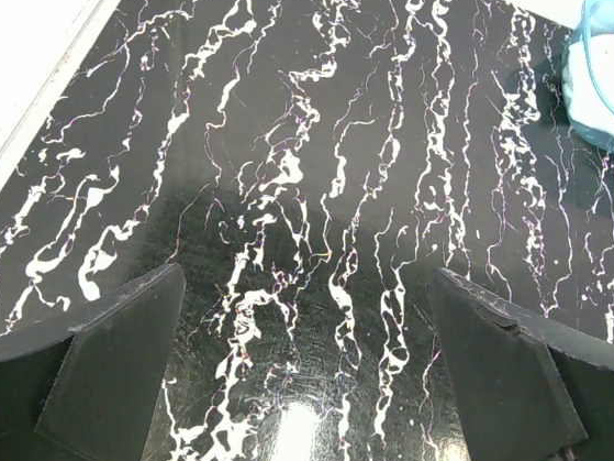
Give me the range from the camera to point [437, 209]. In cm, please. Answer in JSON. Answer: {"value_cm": 47.2}
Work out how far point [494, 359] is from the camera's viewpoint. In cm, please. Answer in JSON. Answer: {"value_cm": 10.1}
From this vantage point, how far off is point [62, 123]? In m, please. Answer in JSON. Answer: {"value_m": 0.405}
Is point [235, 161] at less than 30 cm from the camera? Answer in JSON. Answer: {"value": false}
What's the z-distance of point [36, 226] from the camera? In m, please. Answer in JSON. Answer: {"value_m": 0.367}
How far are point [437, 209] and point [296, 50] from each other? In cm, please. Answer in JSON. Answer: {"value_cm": 25.0}
